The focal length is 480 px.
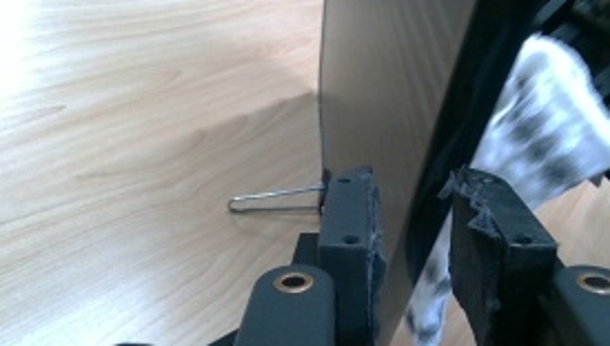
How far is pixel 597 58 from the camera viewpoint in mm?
201

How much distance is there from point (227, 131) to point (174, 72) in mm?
72

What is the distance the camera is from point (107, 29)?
0.424 metres

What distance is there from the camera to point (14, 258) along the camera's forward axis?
0.283 meters

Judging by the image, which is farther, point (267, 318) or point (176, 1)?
point (176, 1)

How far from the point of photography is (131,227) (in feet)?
1.040

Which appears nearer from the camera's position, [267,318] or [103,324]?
[267,318]

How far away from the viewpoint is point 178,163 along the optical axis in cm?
36.2

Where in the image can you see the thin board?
[384,45]

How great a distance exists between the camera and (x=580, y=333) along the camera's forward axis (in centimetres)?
5.7

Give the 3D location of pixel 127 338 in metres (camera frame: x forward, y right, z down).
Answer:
(0.273, -0.097, 0.091)

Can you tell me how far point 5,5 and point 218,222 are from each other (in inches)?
9.37

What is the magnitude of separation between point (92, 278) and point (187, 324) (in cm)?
6.0

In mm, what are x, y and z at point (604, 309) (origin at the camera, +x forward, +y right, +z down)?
(59, 40, 18)

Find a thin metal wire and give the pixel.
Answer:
(278,200)

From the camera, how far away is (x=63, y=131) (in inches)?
13.61

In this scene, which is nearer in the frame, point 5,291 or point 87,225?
point 5,291

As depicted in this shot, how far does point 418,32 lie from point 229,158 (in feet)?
0.894

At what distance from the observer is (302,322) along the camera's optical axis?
0.064 metres
